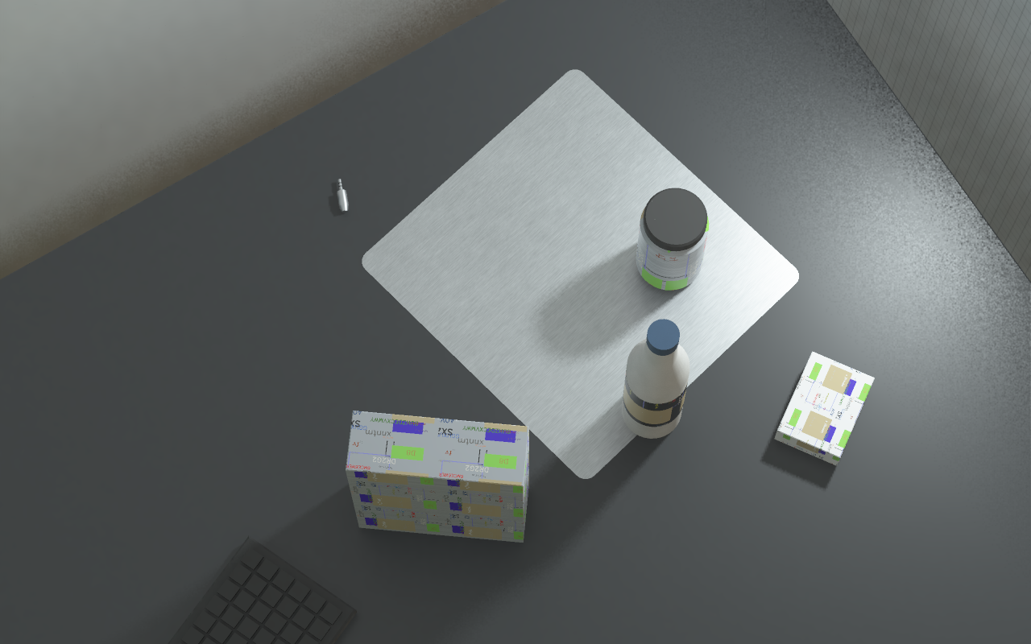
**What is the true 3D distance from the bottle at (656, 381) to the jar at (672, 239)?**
0.5 feet

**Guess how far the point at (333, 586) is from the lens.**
8.2 feet

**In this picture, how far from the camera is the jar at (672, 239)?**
8.1 feet

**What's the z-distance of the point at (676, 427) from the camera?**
8.3 feet

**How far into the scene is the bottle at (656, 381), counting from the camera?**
7.8 feet

